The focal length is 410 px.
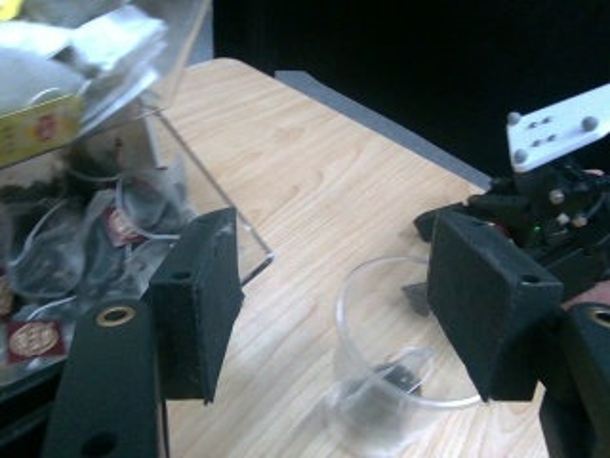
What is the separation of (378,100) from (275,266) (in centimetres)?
114.5

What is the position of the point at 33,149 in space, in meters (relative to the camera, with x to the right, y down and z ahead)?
(-0.098, -0.028, 0.145)

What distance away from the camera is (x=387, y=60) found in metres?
1.231

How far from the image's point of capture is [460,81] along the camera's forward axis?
1.106 metres

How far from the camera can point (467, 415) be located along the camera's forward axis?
0.783 feet

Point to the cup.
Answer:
(389, 365)

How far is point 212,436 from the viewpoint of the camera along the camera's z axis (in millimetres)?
210

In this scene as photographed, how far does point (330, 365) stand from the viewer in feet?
0.813

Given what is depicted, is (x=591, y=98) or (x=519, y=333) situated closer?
(x=519, y=333)

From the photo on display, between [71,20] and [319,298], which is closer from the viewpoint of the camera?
[71,20]

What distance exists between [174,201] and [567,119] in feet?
0.694

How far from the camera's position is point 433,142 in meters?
1.256

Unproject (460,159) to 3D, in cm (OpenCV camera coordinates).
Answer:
(45.4, -20.4, 121.8)

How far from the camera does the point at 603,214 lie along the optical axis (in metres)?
0.226

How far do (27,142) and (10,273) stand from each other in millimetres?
60

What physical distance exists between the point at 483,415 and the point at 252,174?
0.253 m

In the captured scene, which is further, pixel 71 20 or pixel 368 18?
pixel 368 18

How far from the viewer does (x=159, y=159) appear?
8.10 inches
